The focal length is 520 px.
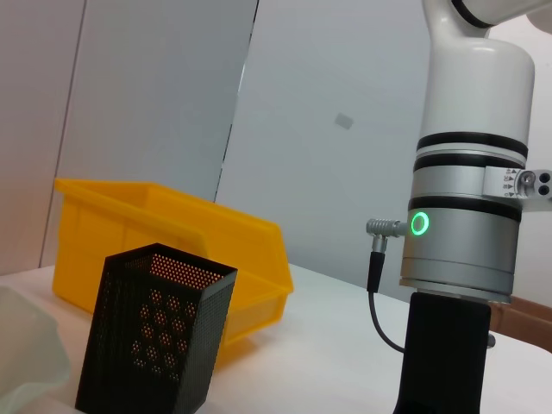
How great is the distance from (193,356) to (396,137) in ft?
2.242

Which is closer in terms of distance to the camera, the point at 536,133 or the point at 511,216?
the point at 511,216

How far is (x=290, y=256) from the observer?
981 millimetres

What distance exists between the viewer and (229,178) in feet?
3.207

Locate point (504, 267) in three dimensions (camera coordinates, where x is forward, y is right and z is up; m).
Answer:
(0.291, 0.129, -0.032)

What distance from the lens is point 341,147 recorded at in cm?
94.7

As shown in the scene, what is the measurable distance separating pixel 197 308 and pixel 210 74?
59.0cm

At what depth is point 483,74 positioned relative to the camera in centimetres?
30.3

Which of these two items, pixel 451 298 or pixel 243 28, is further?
pixel 243 28

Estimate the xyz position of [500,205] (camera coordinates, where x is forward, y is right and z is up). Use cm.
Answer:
(29.3, 12.8, 0.2)

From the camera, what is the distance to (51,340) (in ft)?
1.134

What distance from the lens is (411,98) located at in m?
0.922

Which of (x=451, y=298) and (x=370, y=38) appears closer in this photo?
(x=451, y=298)

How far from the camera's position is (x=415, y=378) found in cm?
29.5

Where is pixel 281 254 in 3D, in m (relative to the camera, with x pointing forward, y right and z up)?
(0.549, 0.012, -0.046)

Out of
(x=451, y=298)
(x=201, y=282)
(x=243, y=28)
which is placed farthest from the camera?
(x=243, y=28)

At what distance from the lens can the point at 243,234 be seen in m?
0.567

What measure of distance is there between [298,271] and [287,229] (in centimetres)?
12.1

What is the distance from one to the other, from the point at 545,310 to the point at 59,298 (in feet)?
8.554

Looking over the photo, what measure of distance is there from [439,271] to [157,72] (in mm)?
542

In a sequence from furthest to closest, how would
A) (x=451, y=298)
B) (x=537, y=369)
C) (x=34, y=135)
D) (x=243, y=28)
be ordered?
(x=243, y=28)
(x=537, y=369)
(x=34, y=135)
(x=451, y=298)

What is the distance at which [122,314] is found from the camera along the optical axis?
348 mm

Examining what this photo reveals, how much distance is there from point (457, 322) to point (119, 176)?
0.527m
